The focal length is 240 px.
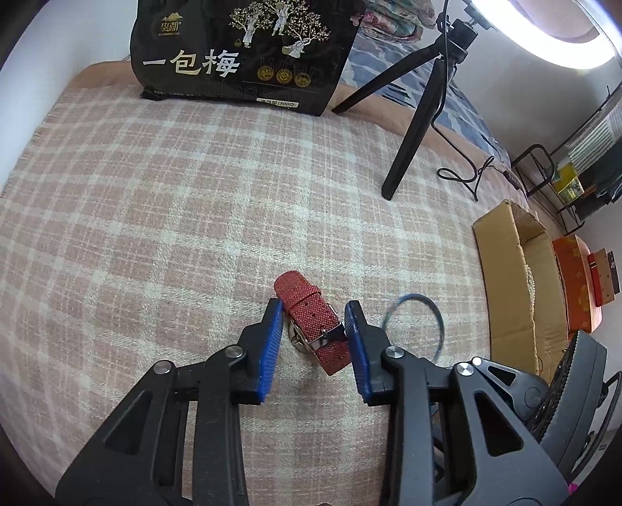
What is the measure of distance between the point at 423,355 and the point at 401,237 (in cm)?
10.9

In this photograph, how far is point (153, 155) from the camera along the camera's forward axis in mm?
170

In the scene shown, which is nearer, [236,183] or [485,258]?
[236,183]

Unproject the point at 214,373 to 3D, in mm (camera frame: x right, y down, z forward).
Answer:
(-32, 41, 65)

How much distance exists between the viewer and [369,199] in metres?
0.220

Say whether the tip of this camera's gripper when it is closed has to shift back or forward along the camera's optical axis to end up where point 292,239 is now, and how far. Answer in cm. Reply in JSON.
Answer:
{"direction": "forward", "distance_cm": 4.9}

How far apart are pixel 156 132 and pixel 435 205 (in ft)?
1.025

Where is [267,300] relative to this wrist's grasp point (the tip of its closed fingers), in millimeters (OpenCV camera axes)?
(-29, 1, 25)

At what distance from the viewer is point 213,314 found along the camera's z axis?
0.141m

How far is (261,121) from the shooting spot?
0.221 meters

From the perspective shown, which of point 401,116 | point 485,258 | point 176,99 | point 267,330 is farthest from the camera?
point 401,116

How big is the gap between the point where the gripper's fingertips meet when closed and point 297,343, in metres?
0.036

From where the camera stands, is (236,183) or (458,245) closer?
(236,183)

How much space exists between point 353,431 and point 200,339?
4.92 inches

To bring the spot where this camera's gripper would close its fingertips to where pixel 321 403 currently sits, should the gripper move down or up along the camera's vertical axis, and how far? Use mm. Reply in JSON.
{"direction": "down", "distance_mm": 72}

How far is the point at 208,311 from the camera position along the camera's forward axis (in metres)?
0.140

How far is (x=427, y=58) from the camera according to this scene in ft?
0.517

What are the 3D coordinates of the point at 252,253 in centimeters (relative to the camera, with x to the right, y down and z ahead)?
(-4.1, 0.6, 16.5)

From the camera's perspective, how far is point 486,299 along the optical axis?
0.722 ft

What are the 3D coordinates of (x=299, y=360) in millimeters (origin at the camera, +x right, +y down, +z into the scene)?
(-8, 76, 146)

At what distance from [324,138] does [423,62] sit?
13.8 centimetres

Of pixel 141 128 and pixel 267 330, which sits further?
pixel 141 128

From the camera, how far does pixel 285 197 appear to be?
0.192 meters

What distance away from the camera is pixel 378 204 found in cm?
22.2

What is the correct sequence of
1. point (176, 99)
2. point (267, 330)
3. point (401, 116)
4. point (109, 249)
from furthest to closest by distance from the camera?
1. point (401, 116)
2. point (176, 99)
3. point (109, 249)
4. point (267, 330)

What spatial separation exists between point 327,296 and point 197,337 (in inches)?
3.71

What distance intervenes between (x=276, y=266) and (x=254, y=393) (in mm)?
108
